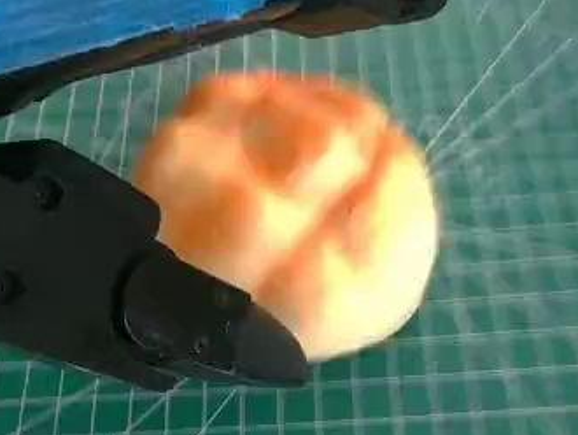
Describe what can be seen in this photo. A round, golden-brown and cream item that looks like a bread roll sits on a green surface marked with pale lines. A black gripper finger reaches in from the left, and another dark part with a blue area is at the top. The round item looks somewhat blurry.
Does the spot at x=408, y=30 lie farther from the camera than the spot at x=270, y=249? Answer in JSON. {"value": true}
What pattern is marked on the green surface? A grid of pale lines
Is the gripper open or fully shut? Open
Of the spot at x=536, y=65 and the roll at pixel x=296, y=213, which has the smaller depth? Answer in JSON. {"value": "roll at pixel x=296, y=213"}
